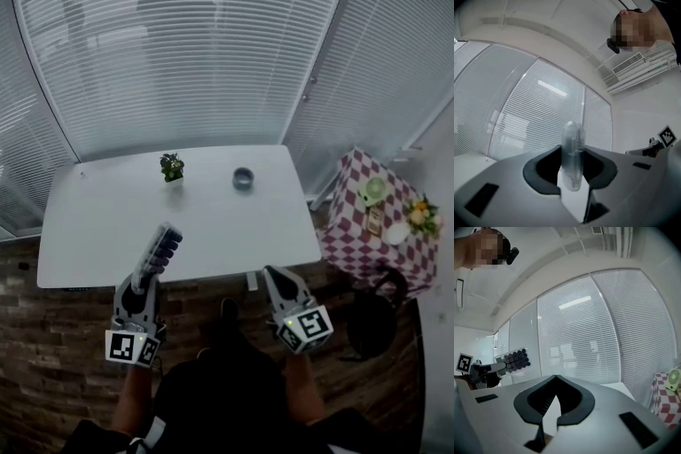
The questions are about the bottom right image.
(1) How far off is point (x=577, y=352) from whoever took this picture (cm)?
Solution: 74.3
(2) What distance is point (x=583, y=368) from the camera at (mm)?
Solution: 712
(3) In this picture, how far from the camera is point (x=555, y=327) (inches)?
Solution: 33.2
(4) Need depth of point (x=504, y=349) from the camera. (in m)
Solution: 1.267
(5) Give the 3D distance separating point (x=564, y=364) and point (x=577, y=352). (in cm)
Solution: 22.3
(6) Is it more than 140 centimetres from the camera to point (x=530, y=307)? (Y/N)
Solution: N
